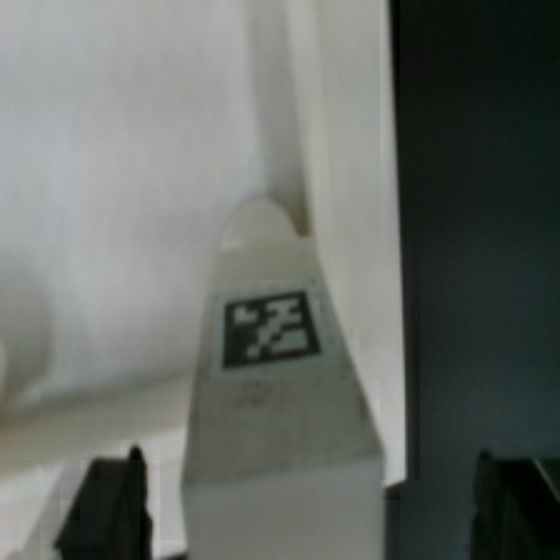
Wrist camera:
depth to the spot at pixel (413, 463) (mm):
178
depth excess of the spot at pixel (466, 523) over the spot at pixel (261, 376) (mm):
104
the spot at pixel (341, 351) distance from viewpoint (mm):
86
